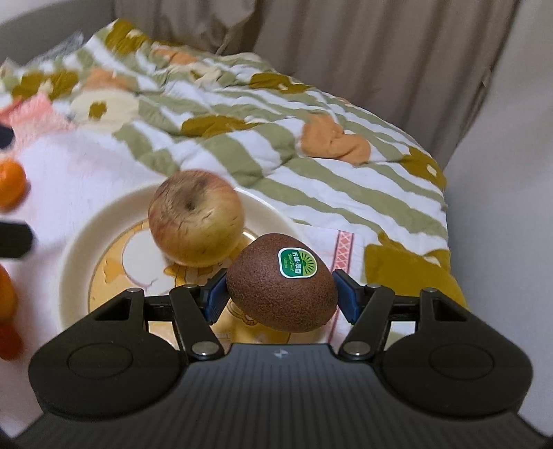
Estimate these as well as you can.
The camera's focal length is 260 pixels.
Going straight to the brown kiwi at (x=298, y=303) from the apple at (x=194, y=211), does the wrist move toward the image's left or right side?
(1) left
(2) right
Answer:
2
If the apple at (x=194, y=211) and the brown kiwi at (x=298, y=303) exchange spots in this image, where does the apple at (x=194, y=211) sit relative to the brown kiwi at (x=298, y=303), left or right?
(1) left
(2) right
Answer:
2
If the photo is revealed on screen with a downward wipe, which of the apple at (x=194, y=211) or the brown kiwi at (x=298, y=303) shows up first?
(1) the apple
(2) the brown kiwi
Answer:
1
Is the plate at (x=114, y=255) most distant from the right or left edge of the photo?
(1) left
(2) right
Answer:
2
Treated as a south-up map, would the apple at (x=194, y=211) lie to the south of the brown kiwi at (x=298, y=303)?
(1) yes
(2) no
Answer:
1
